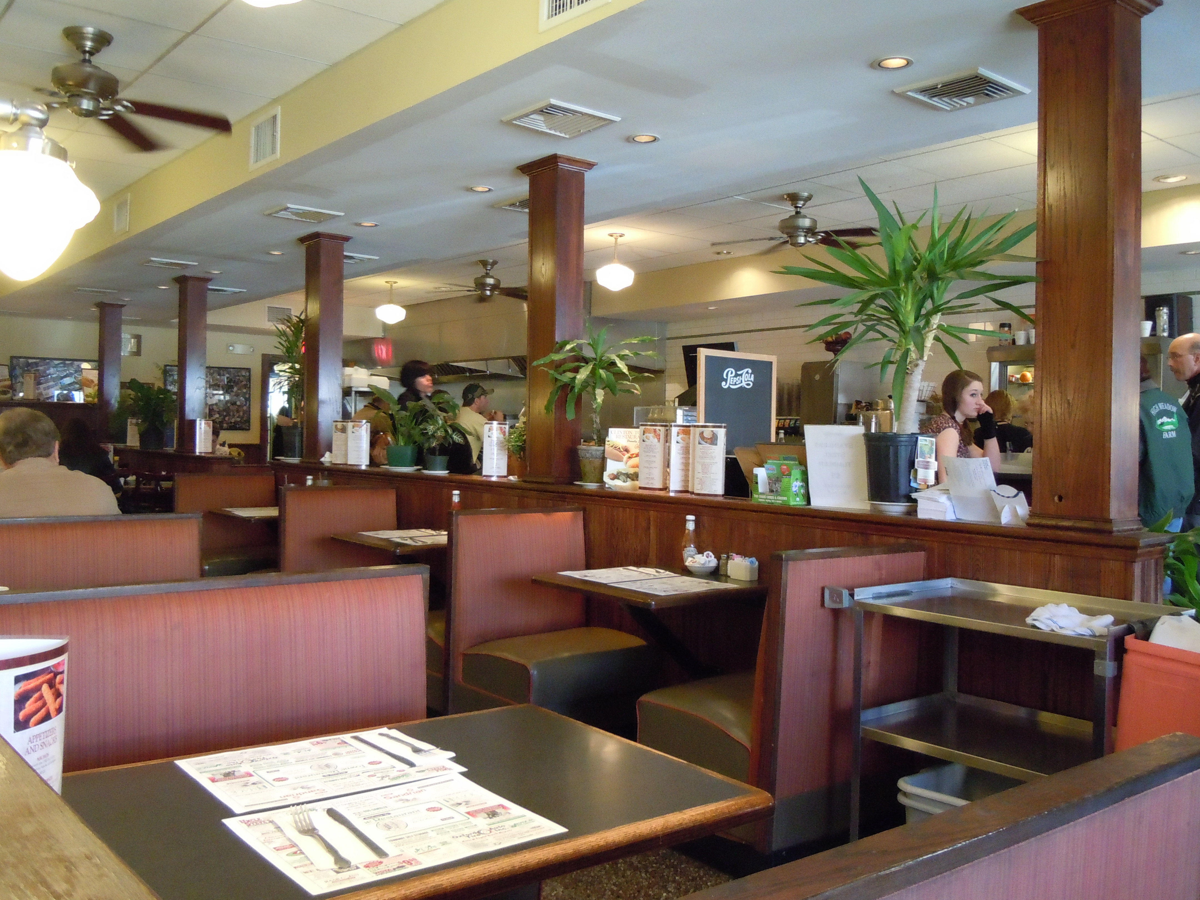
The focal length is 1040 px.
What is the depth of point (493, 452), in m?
4.925
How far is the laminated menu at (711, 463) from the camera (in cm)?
405.8
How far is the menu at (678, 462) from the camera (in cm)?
420.6
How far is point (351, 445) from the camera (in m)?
6.466
